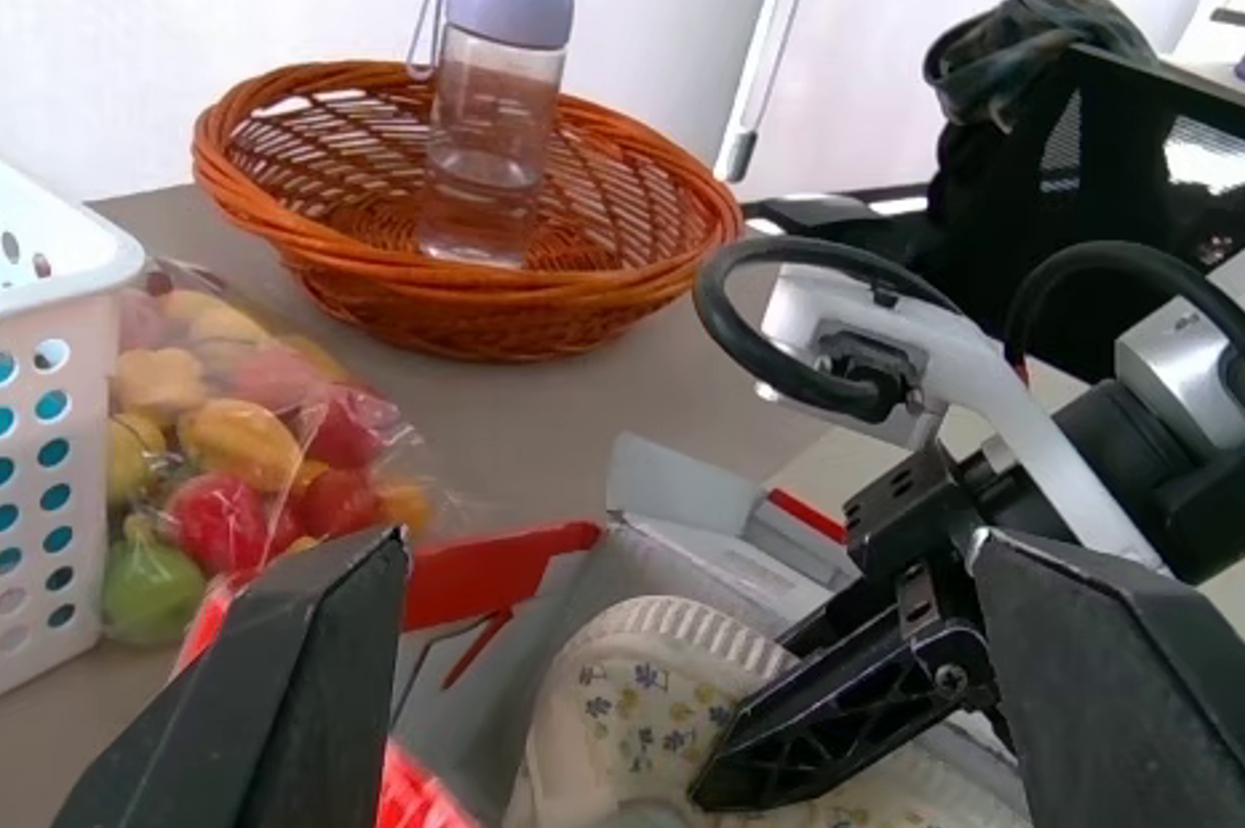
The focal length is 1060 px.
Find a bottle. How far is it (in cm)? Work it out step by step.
Position in the image: (503, 22)
Opposite edges: (435, 94), (554, 115)
Span in pixels = sqrt((554 - 435)^2 + (115 - 94)^2) = 121 px
Real span ≈ 5.9 cm
Distance from the camera = focal length * real span / span in pixels = 1060 * 5.9 / 121 = 51.7 cm
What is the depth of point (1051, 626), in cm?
8.8
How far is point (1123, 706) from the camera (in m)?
0.07
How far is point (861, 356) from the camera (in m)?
0.20
